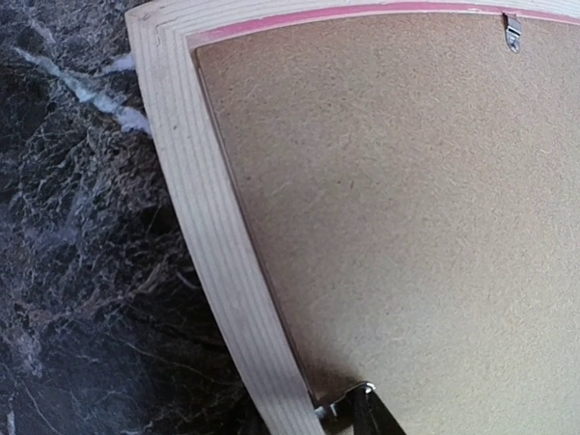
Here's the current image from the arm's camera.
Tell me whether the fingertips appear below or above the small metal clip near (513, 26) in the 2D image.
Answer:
below
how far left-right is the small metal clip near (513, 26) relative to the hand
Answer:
0.097 meters to the right
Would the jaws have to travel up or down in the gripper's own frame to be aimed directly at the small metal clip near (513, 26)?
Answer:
up
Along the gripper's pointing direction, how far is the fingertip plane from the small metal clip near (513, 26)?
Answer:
0.079 meters
